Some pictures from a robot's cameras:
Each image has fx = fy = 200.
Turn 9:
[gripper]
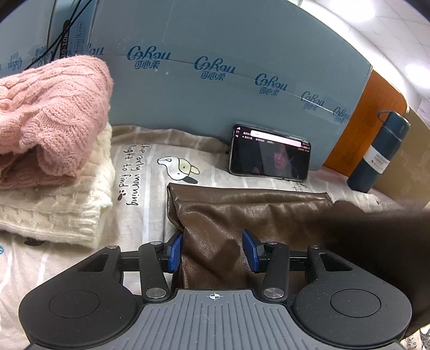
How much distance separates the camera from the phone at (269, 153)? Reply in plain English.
In this image, the depth of the phone at (269, 153) is roughly 31.7 centimeters.
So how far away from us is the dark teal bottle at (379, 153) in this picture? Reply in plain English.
The camera sees the dark teal bottle at (379, 153) at a depth of 34.3 centimeters.
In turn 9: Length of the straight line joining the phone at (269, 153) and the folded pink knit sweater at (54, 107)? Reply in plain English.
Measured in 3D, the distance from the phone at (269, 153) to the folded pink knit sweater at (54, 107) is 29.5 centimeters.
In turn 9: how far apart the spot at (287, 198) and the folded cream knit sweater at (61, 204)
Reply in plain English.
A straight line from the spot at (287, 198) to the folded cream knit sweater at (61, 204) would be 21.2 centimeters long.
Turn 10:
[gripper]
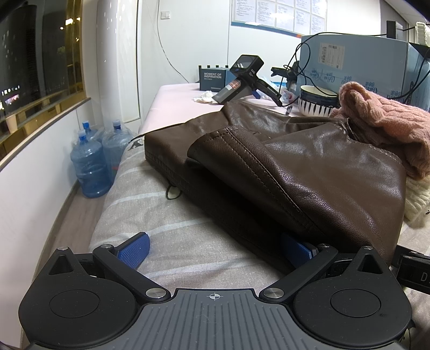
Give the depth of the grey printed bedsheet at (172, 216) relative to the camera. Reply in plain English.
The camera is separated from the grey printed bedsheet at (172, 216) by 16.9 centimeters.
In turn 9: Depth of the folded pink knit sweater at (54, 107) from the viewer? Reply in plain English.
The camera sees the folded pink knit sweater at (54, 107) at a depth of 9.8 centimeters.
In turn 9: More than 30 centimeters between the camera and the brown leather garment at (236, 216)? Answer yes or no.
No
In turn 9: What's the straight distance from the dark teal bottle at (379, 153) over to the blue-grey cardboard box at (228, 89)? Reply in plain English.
Between the dark teal bottle at (379, 153) and the blue-grey cardboard box at (228, 89), the distance is 36.9 centimeters.
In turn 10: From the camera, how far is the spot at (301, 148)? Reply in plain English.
The spot at (301, 148) sits 18.7 centimeters from the camera.
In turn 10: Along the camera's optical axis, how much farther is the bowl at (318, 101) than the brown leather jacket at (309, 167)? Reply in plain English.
The additional distance from the camera to the bowl at (318, 101), beyond the brown leather jacket at (309, 167), is 28.6 centimeters.
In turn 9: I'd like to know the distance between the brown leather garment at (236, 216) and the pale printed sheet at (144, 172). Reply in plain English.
The estimated distance from the pale printed sheet at (144, 172) to the brown leather garment at (236, 216) is 11.6 centimeters.
